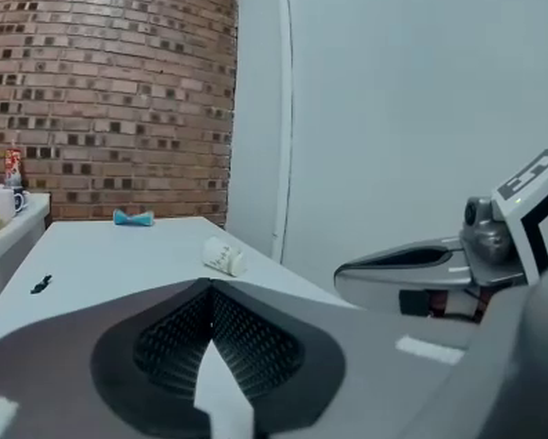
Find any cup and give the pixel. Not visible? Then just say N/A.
(x=225, y=258)

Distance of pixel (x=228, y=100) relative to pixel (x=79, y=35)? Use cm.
The 3D distance between pixel (x=79, y=35) and pixel (x=228, y=100) comes to 76.4 cm.

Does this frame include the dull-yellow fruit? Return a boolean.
False

